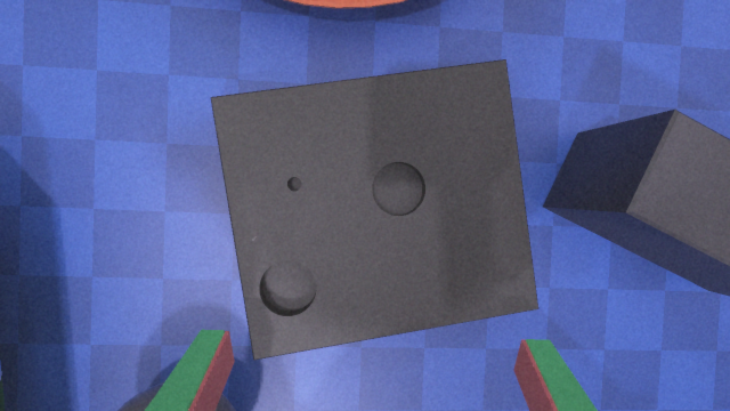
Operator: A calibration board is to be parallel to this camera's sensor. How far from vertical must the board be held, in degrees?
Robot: 85 deg
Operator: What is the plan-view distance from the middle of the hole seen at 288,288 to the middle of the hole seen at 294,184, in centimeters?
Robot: 3 cm
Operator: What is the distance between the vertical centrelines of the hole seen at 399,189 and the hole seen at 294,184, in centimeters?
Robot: 3 cm
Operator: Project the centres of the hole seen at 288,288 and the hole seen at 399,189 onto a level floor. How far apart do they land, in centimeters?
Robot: 5 cm
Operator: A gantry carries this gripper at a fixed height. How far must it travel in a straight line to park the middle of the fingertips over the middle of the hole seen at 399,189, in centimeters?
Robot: 4 cm
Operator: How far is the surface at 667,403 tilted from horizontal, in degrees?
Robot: 0 deg
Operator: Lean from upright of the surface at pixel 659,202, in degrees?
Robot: 90 deg
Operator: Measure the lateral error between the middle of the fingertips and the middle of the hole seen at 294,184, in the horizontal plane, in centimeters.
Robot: 5 cm
